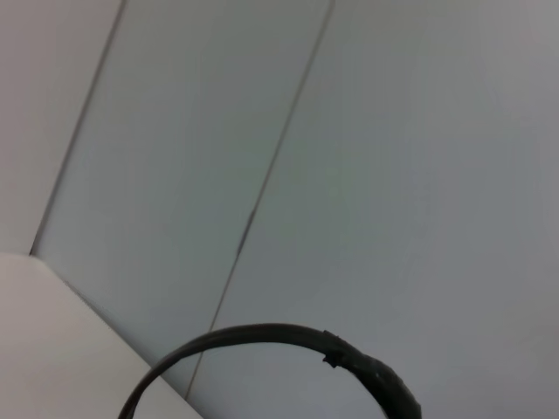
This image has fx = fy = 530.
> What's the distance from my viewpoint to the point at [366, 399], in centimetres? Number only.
41.6
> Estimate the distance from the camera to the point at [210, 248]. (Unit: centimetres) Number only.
55.2
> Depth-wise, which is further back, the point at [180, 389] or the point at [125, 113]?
point at [125, 113]
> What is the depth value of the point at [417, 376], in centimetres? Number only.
39.3
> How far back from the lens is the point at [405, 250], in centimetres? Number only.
41.3
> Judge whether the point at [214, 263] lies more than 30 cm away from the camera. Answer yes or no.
yes
